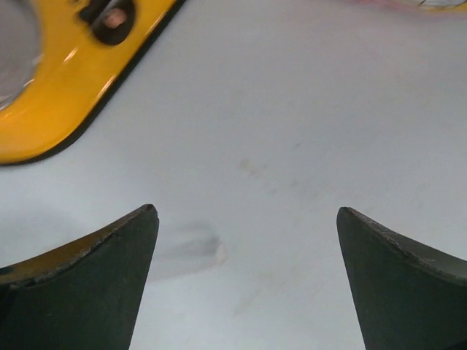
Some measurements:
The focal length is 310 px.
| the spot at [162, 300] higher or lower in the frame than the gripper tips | Lower |
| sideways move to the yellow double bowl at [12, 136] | Left by 8.0in |
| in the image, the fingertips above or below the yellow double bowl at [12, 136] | Below |
